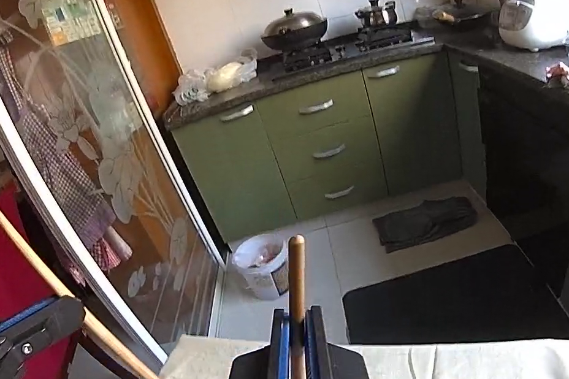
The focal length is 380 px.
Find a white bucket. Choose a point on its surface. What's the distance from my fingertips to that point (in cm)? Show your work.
Where the fingertips would meet: at (293, 336), depth ≈ 12.9 cm
White bucket: at (251, 265), depth ≈ 168.0 cm
Ahead = object depth − fingertip depth = 168.0 − 12.9 = 155.1 cm
Right of the fingertips ≈ -17.7 cm
Down from the fingertips ≈ 11.3 cm
Straight-line distance = √(ahead² + right² + down²) = √(155.1² + (-17.7)² + 11.3²) = 156.5 cm
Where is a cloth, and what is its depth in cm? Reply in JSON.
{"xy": [414, 226], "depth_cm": 171.1}
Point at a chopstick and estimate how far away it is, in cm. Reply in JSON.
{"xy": [91, 323], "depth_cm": 17.6}
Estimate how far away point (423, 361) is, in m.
0.434
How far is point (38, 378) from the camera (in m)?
0.929
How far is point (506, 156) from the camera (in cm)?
121.5
